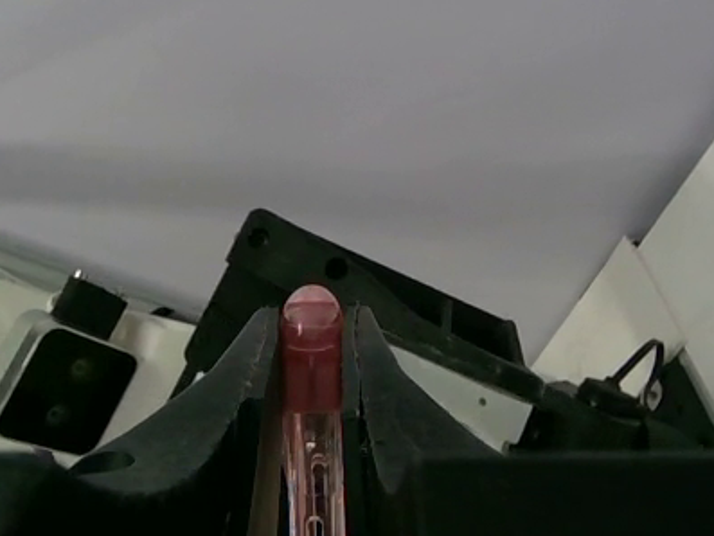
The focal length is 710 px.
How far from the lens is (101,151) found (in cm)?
71.9

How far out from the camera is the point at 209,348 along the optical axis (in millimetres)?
254

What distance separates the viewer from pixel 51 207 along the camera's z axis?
75.8 centimetres

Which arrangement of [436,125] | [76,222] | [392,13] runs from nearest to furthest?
[392,13]
[436,125]
[76,222]

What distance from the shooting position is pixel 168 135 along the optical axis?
70.7 cm

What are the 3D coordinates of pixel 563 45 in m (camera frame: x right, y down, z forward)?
(0.195, -0.210, 0.662)

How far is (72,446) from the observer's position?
25.3 centimetres

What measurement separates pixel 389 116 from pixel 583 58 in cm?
19.3

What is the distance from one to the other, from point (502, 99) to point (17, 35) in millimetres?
469

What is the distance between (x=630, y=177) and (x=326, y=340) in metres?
0.675

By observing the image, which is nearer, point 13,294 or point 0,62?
point 0,62

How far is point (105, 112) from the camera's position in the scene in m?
0.694

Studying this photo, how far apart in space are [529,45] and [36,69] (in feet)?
1.552

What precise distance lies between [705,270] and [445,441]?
24.47 inches

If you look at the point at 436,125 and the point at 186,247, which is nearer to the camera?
the point at 436,125

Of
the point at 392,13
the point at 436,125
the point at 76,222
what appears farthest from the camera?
the point at 76,222

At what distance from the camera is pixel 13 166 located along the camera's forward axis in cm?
73.1

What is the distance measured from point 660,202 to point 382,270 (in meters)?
0.595

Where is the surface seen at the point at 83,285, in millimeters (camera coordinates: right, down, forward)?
(-100, 6, 258)

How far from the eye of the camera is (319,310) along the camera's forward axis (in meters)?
0.138

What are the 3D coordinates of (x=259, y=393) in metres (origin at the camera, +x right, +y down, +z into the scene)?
(-0.013, 0.017, 0.096)

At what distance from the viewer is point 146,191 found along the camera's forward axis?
74.5cm

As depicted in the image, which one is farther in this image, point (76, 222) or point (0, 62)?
point (76, 222)
